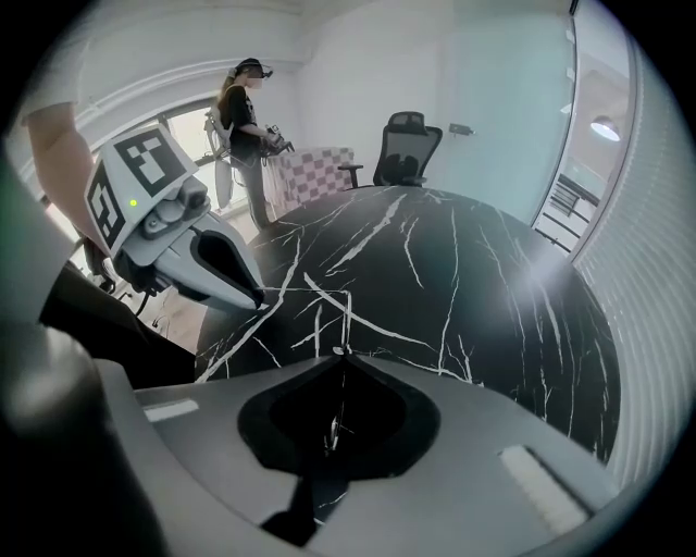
pixel <333, 267>/pixel <398, 318> closer to camera:
Pixel <398, 318>
nearer the camera, pixel <413, 321> or pixel <390, 265>:
Pixel <413, 321>
measured distance pixel <413, 321> to pixel <390, 265>:
9.1 cm
est. distance pixel <398, 318> to pixel <337, 123>:
250.3 cm
